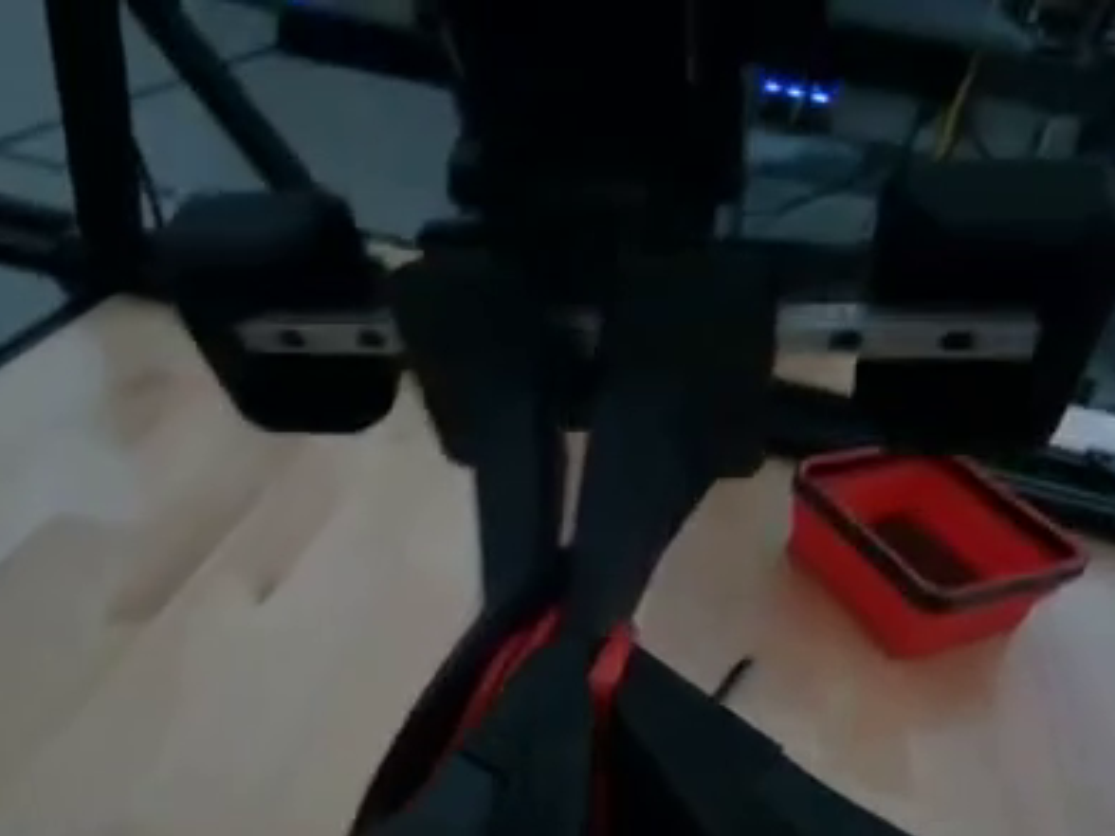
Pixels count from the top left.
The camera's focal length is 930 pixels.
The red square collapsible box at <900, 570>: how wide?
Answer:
I'd say 12.6 centimetres.
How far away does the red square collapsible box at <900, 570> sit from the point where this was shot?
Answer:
Roughly 44.0 centimetres from the viewpoint.
